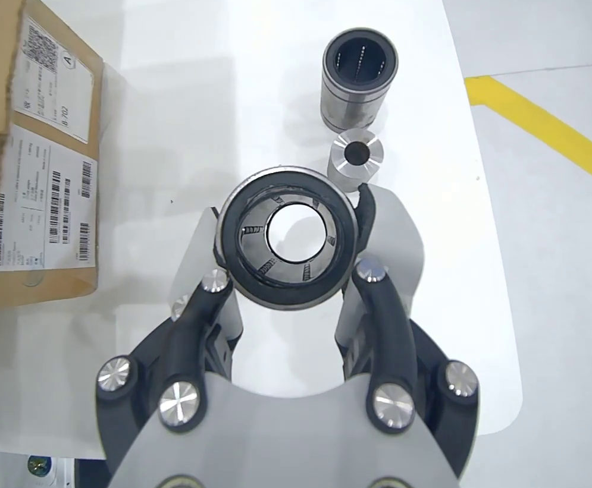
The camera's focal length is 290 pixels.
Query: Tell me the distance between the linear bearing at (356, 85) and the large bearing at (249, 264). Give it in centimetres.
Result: 14.8 cm.
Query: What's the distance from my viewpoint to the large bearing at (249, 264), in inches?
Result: 4.0 in.
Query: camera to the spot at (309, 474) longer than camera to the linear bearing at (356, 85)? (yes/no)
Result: No.
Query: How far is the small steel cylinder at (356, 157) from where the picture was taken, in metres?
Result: 0.198 m.
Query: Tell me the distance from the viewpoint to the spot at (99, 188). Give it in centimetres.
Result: 26.4 cm.
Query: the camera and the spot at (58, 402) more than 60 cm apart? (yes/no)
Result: No.
